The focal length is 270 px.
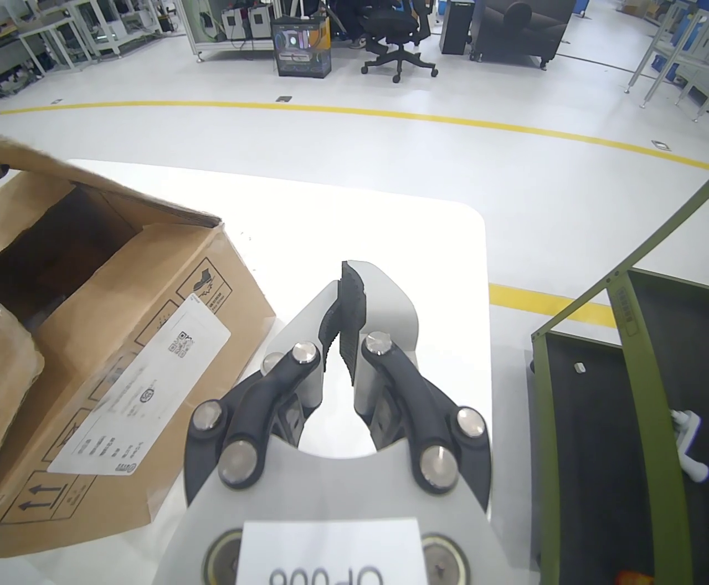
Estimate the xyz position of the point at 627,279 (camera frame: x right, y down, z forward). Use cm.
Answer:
(59.8, -0.5, 50.7)

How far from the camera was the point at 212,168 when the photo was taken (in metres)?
1.631

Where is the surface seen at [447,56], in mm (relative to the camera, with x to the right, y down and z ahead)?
(1079, -2313, 2578)

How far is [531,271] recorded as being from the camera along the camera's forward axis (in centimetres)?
108.6

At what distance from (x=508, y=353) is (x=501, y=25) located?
9.828 feet

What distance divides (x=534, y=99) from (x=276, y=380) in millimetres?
2891

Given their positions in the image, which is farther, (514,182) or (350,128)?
(350,128)

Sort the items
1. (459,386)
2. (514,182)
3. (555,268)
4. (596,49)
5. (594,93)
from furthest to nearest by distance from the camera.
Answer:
(596,49), (594,93), (514,182), (555,268), (459,386)

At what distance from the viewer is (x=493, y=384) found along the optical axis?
841mm

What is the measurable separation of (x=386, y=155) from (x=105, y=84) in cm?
335.5

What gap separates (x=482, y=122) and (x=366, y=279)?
2.251 meters

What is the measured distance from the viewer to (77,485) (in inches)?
6.02

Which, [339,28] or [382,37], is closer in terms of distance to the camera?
[382,37]

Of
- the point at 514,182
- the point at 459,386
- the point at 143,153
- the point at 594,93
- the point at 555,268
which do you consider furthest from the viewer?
the point at 594,93

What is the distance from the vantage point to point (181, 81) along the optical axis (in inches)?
98.54

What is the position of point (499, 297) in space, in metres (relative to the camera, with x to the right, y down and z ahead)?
(0.616, 0.061, 1.024)

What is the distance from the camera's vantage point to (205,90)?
233.0 cm

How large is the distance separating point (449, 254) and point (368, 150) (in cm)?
149.1

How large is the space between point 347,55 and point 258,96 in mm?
1215

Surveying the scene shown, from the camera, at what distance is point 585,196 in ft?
4.388

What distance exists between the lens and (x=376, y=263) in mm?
381

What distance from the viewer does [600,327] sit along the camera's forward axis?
0.925 meters
